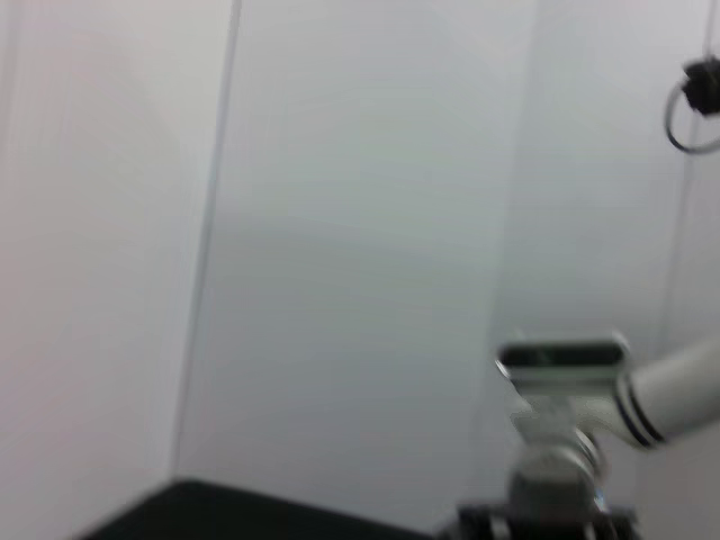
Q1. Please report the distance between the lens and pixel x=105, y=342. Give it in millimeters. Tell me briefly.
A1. I'd say 719 mm.

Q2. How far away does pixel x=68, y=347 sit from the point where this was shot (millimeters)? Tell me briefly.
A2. Somewhere near 656 mm.

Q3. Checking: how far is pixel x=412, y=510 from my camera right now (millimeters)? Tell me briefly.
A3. Maybe 867 mm.

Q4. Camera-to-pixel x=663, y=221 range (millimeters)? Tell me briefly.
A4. About 861 mm.

